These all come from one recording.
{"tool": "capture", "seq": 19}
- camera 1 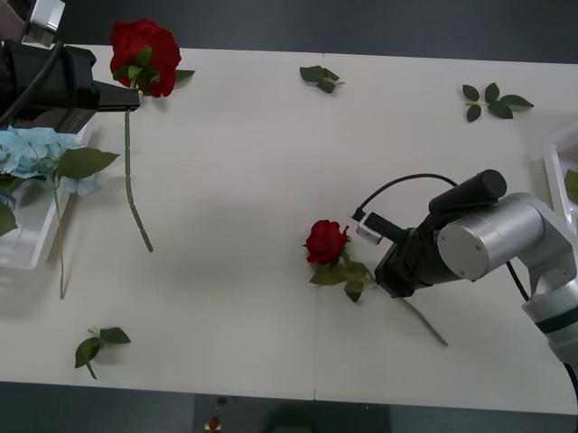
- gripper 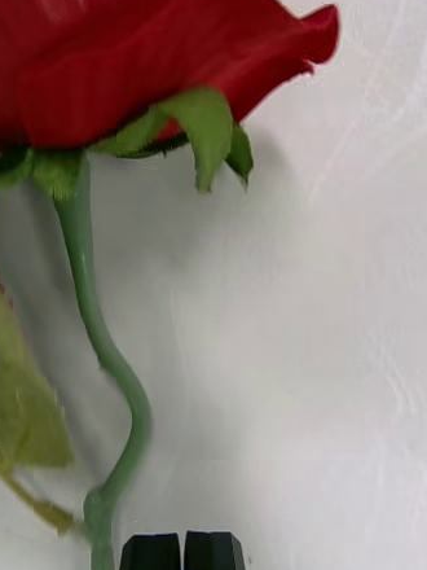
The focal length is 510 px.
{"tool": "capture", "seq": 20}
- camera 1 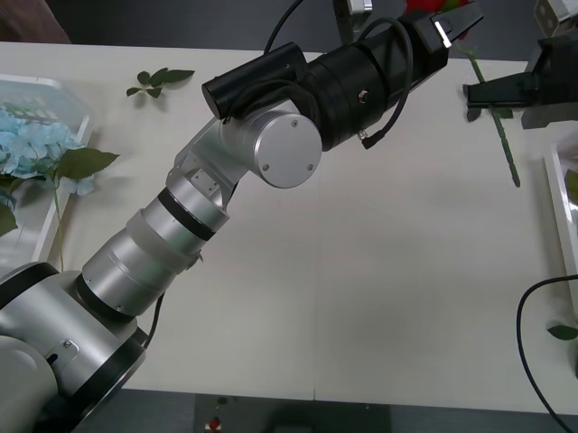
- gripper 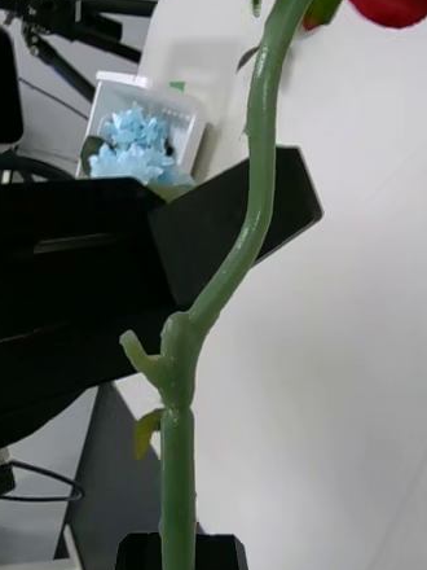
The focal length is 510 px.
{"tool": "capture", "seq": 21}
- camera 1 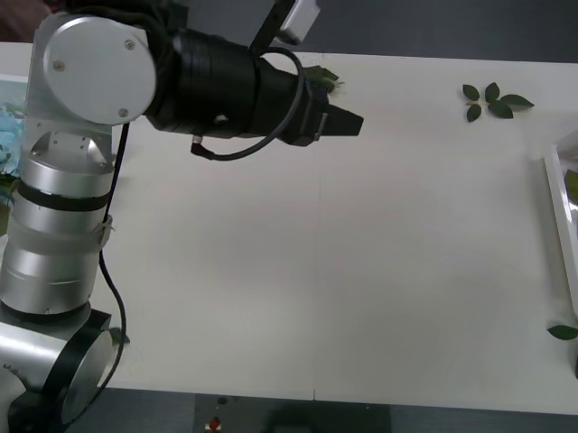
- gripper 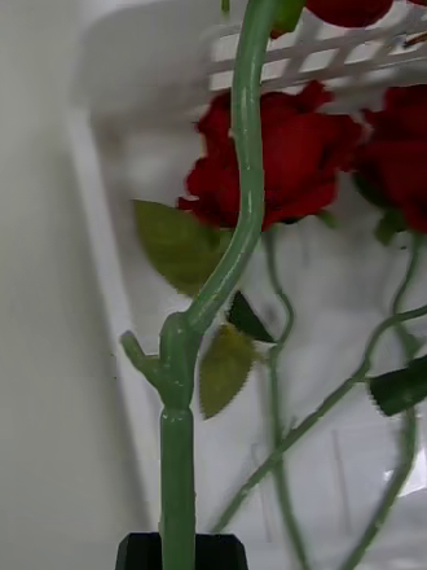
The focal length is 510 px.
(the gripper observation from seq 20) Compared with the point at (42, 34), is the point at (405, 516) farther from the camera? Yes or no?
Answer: No.
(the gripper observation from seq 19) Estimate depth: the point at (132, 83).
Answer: I'd say 6.6 cm.
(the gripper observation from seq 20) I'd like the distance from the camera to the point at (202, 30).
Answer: Estimated at 83.6 cm.
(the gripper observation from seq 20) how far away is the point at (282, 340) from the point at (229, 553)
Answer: That's roughly 48.4 cm.
